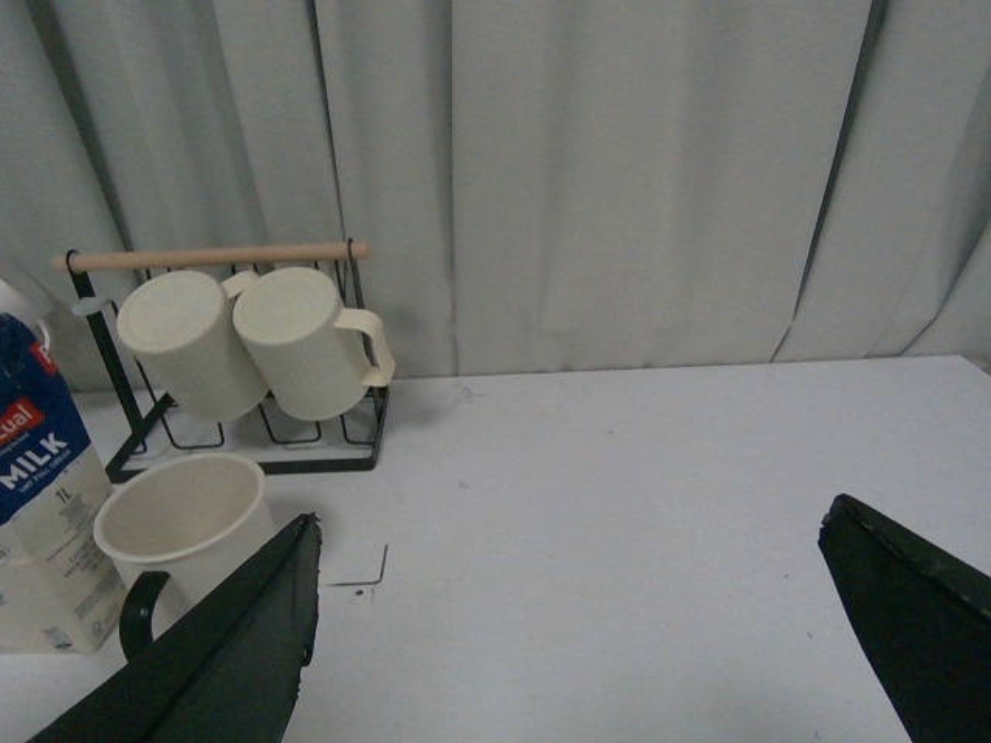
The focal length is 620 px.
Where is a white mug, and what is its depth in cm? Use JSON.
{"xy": [174, 324], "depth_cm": 42.6}
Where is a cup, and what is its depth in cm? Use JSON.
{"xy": [191, 517], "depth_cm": 41.7}
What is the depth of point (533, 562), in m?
0.436
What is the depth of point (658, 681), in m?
0.355
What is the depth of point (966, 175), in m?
0.540
